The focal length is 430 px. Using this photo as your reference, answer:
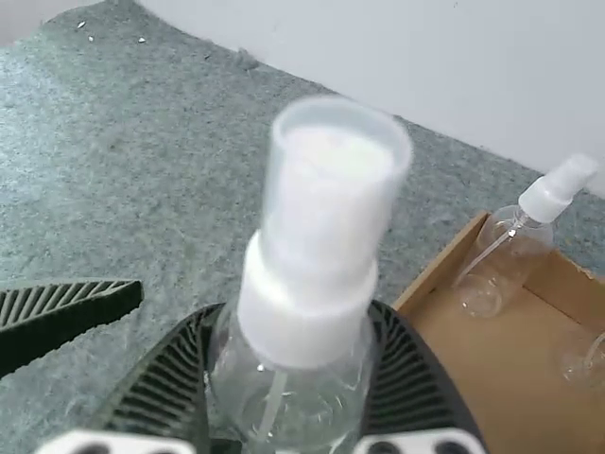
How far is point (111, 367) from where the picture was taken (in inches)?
12.94

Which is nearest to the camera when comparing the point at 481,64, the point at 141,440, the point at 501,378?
the point at 141,440

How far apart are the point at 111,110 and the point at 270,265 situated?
0.511m

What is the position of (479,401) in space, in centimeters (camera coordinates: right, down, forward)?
(14.1, 14.4, 35.6)

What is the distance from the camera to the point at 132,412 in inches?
3.27

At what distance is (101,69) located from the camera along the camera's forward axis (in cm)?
56.8

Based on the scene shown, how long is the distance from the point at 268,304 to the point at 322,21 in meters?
0.578

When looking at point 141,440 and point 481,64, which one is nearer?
point 141,440

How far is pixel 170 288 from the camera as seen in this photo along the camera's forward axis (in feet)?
1.262

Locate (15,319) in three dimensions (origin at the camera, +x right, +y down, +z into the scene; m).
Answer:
(-0.104, 0.032, 0.150)

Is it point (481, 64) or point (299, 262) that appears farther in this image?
point (481, 64)

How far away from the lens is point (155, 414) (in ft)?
0.277

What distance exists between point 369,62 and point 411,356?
1.830ft

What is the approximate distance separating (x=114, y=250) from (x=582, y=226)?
510 millimetres

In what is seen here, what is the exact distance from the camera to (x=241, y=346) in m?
0.104

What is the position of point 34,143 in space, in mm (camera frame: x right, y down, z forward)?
(-312, -95, 483)

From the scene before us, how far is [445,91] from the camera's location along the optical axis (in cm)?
56.6

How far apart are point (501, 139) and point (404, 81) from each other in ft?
0.495

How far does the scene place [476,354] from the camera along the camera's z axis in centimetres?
38.6

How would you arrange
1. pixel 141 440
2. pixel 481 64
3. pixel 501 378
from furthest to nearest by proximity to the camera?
1. pixel 481 64
2. pixel 501 378
3. pixel 141 440

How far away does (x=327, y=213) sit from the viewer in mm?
72

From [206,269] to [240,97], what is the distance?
0.260m

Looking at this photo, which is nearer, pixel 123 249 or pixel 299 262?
pixel 299 262
